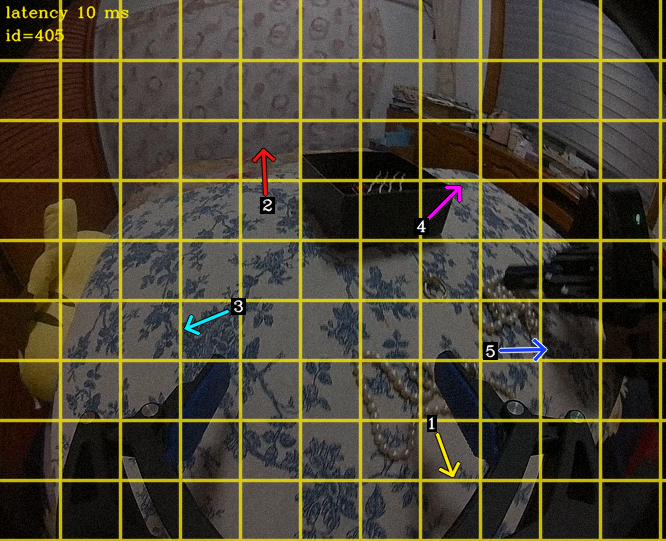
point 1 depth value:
101mm
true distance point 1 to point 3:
199mm
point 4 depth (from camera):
392mm
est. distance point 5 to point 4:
327mm
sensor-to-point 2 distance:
1861mm
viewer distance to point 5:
160mm
